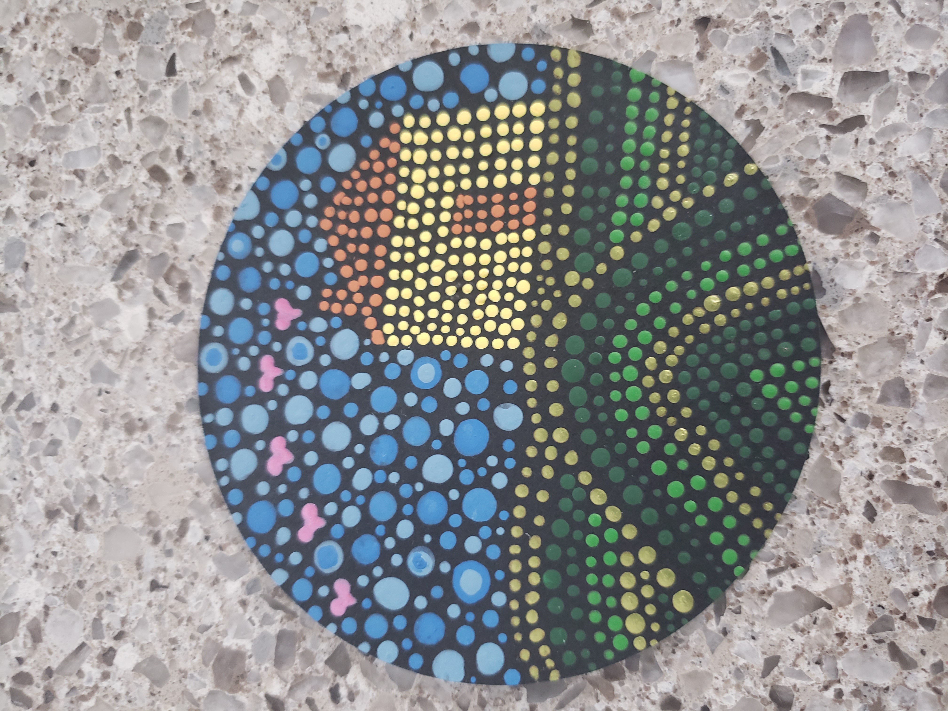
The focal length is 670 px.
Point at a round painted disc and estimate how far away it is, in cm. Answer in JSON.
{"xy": [507, 362], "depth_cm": 10.8}
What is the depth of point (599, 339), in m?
0.105
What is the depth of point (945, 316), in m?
0.099
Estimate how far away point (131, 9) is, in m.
0.120
